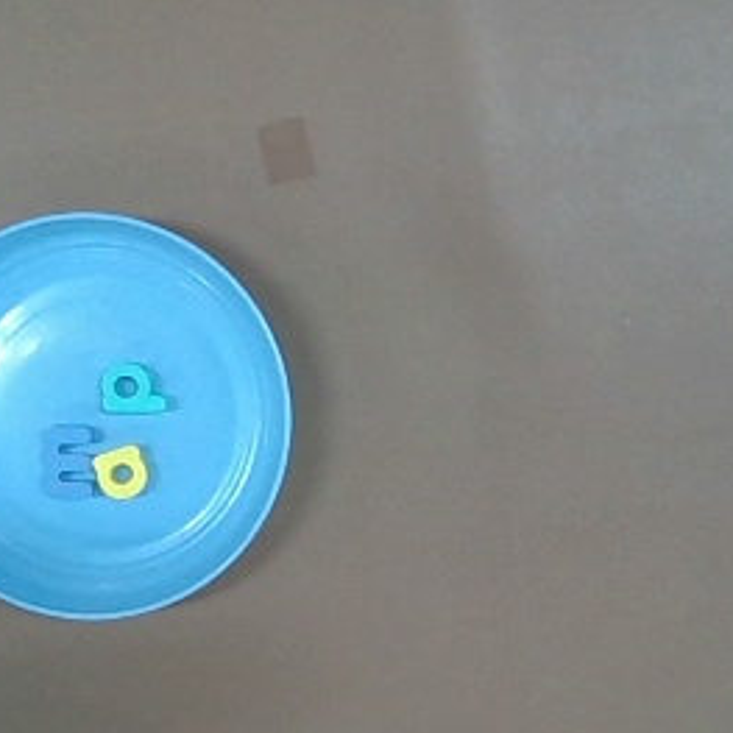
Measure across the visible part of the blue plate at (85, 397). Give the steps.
Real span ≈ 19.6 cm
Edges: (89, 215), (89, 617)
Apparent span = 617 − 215 = 402 px
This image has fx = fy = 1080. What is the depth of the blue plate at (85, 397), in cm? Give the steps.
Distance = focal length × real span ÷ apparent span = 1080 × 19.6 ÷ 402 = 52.7 cm
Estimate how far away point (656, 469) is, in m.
0.543
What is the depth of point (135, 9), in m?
0.532
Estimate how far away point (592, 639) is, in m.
0.550
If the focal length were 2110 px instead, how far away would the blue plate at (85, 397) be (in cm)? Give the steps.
Distance = focal length × real span ÷ apparent span = 2110 × 19.6 ÷ 402 = 102.9 cm
